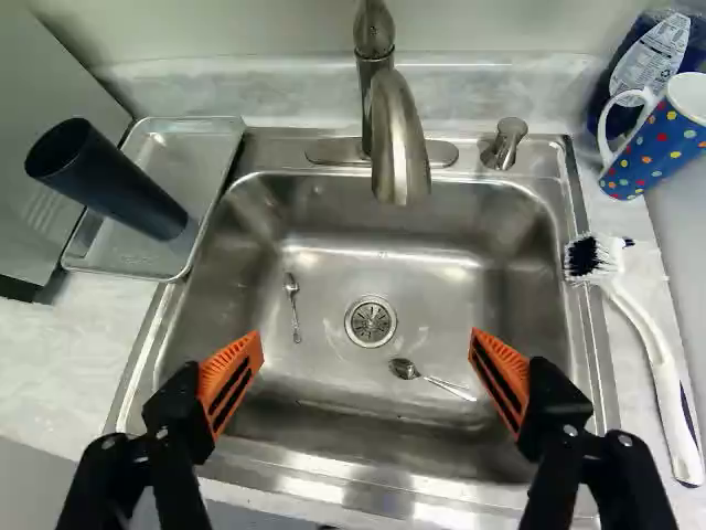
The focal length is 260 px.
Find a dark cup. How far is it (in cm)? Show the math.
Location: (99, 184)
Opposite edges: (95, 210), (125, 157)
Size in the image = √((125 − 95)² + (210 − 157)²) = 61 px
True size ≈ 7.8 cm
Distance from the camera = focal length × true size / size in the image = 260 × 7.8 / 61 = 33.2 cm
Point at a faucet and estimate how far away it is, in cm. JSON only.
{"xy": [393, 146], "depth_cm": 21.2}
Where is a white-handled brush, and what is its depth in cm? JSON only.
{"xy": [594, 262], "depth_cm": 30.9}
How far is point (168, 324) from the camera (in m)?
0.384
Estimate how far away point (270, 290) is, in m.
0.600
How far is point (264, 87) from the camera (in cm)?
45.2
